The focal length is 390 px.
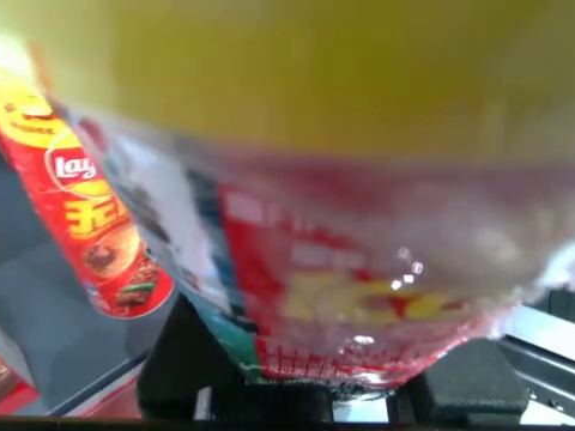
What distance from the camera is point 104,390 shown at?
0.26 metres

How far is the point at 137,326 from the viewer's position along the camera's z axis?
0.955 feet

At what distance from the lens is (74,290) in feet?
1.00

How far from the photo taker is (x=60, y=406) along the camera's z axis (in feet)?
0.81
